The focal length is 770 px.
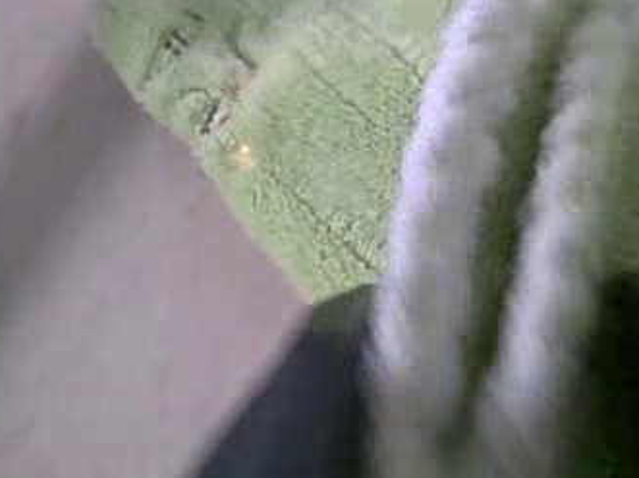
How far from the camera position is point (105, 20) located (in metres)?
0.181

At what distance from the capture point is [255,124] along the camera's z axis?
138 mm

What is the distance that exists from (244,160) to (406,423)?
7.6 cm

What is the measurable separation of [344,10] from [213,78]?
30 millimetres

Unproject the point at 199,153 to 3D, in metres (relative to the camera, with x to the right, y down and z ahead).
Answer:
(-0.022, -0.016, 0.147)

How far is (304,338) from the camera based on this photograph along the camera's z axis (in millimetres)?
71

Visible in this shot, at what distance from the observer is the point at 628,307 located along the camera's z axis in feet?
0.249

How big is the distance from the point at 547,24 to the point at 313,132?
0.048 m

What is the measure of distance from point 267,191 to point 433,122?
0.048m

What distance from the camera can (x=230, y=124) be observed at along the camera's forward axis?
0.143 meters

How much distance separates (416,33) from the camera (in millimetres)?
125

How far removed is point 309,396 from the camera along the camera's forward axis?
6.7 cm

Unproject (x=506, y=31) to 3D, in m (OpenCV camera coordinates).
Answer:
(0.023, -0.025, 0.091)

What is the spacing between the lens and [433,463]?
0.229 feet

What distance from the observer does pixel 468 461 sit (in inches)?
2.80

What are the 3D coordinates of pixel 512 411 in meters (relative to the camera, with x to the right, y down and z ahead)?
(0.019, 0.017, 0.073)

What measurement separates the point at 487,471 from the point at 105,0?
0.494 ft
